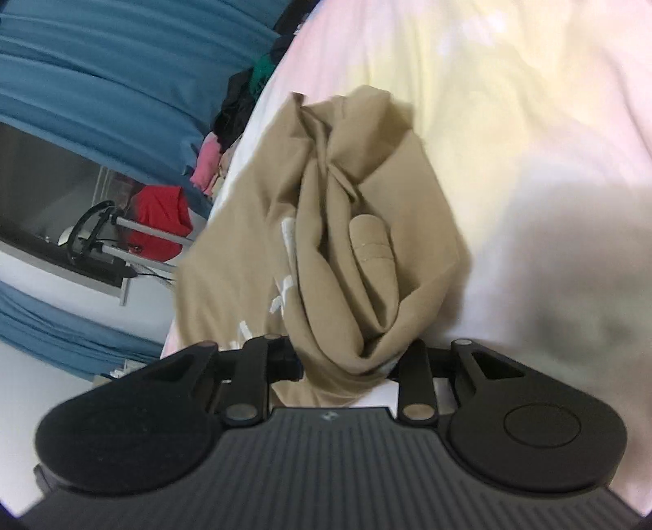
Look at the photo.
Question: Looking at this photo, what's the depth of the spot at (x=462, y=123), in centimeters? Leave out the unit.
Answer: 11.5

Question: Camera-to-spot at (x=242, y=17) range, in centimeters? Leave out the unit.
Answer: 103.8

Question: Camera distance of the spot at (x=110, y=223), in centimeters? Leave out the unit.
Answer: 96.0

